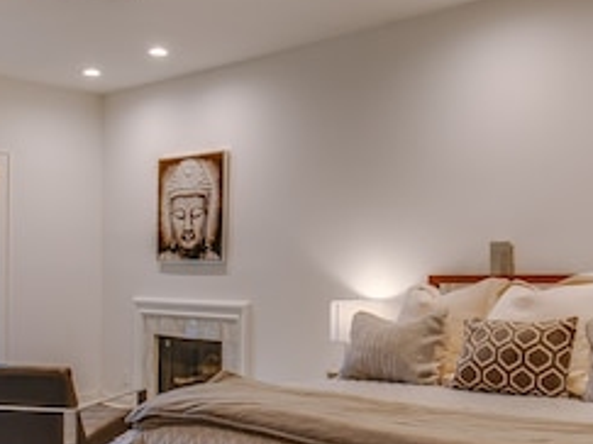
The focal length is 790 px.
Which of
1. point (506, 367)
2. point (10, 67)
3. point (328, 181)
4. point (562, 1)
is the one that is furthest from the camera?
point (10, 67)

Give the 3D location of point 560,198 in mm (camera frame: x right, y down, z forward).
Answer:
(1407, -117, 4161)

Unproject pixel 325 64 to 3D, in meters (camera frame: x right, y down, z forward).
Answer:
(0.21, -1.04, 5.43)

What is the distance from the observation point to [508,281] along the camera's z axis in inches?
162

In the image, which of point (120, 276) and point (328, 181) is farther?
point (120, 276)

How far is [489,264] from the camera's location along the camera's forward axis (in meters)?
4.41

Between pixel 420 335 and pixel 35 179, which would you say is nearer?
pixel 420 335

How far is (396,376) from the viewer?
12.1 feet

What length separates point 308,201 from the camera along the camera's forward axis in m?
5.48

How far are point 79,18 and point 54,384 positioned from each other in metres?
2.38

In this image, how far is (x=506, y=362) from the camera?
3.32 metres

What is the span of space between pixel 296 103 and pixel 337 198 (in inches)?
31.1

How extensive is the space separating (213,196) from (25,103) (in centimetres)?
189

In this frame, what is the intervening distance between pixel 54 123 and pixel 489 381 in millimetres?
4872

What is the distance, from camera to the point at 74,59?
20.1 ft

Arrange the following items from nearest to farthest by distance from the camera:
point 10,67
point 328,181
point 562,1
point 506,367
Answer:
point 506,367 < point 562,1 < point 328,181 < point 10,67

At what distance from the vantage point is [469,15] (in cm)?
464

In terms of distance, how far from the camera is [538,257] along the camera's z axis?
4.22 meters

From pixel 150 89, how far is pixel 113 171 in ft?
2.73

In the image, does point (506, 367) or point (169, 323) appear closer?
point (506, 367)

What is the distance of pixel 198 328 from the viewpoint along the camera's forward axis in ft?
20.3

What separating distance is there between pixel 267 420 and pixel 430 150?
2.60m

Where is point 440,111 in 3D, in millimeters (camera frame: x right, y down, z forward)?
(868, -652, 4756)
